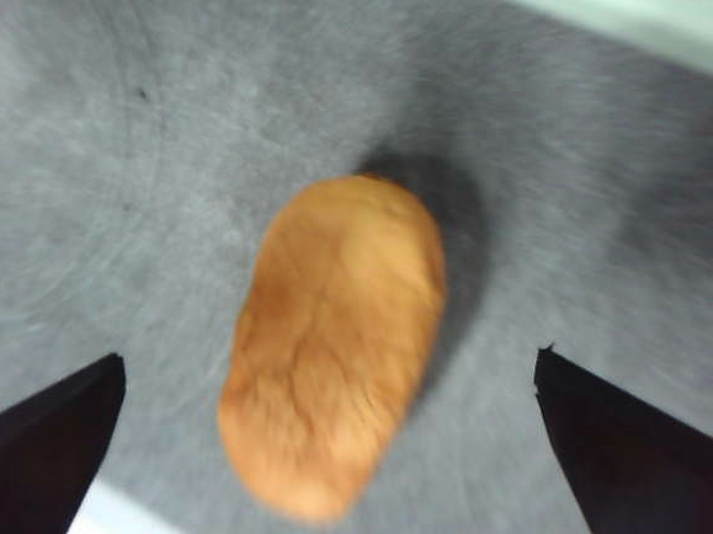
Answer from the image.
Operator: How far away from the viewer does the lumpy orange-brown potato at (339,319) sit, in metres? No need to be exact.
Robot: 0.13
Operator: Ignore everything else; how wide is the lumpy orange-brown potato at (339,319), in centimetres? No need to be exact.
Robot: 5
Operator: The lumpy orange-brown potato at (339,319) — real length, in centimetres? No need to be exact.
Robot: 9
